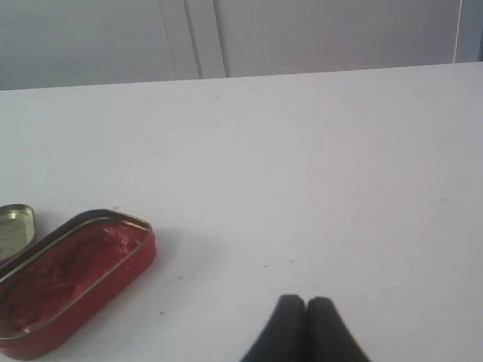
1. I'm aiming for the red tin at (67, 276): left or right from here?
Left.
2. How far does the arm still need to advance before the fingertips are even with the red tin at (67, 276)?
0.224 metres.
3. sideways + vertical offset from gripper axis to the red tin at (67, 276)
Left by 0.179 metres / down by 0.107 metres.
